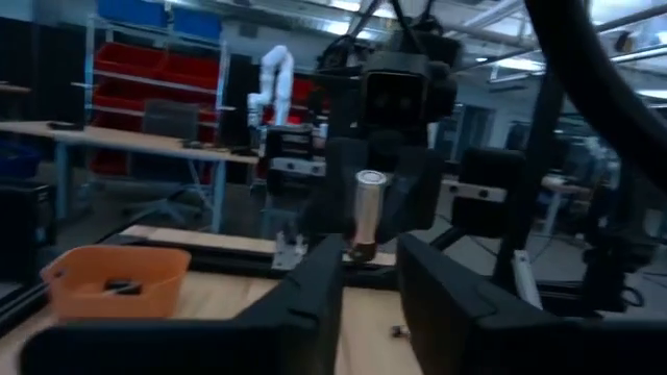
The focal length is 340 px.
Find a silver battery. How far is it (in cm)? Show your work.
Location: (371, 180)
Opposite edges: (368, 243), (371, 169)
Size in the image = √((371 − 368)² + (243 − 169)²) = 74 px
Real size ≈ 3.8 cm
Depth = focal length × real size / size in the image = 340 × 3.8 / 74 = 17.5 cm
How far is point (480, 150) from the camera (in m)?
0.229
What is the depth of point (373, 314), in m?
0.533
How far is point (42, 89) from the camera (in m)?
3.266
